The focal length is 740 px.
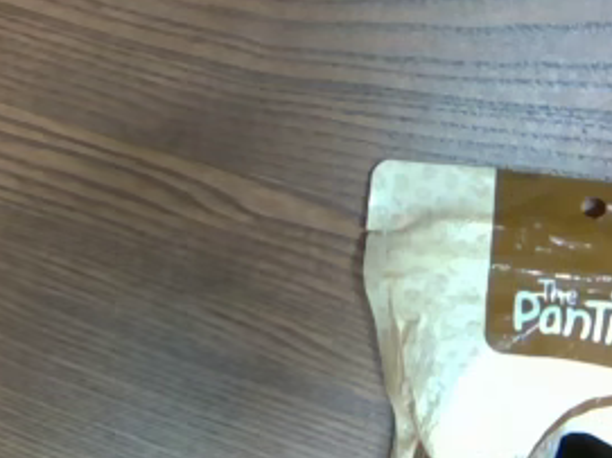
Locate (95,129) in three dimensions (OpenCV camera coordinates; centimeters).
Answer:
(-8.6, -4.0, 29.0)

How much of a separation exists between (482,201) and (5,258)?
0.633 feet

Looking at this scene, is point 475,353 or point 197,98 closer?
point 475,353

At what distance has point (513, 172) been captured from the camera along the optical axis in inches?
11.13

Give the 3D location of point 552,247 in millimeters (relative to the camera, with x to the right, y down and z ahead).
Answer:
(84, 6, 270)

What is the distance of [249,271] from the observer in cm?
29.5

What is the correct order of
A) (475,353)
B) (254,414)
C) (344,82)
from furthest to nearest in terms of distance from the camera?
(254,414) → (344,82) → (475,353)

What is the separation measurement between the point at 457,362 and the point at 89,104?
0.560 ft

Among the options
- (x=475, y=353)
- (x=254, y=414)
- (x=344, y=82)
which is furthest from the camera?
(x=254, y=414)

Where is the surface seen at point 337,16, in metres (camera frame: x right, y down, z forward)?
(0.011, -0.080, 0.280)

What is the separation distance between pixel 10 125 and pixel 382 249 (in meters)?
0.159

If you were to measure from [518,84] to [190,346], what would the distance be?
0.162 m

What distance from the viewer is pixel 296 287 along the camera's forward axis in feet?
0.969

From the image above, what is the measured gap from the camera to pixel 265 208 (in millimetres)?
292

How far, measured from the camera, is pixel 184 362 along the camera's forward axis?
302mm

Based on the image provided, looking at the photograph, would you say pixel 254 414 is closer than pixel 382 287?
No

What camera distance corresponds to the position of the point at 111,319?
0.987ft

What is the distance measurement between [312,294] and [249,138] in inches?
2.62

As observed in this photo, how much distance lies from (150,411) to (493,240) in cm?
15.4

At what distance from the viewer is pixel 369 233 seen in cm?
28.8

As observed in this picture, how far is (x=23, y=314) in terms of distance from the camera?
0.992ft

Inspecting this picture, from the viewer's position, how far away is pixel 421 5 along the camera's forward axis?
0.914 ft
